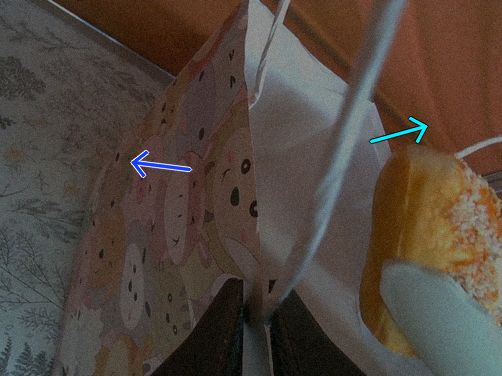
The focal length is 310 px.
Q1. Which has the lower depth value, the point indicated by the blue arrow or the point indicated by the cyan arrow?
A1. The point indicated by the blue arrow.

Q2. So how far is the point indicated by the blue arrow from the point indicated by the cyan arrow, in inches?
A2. ~22.3 inches.

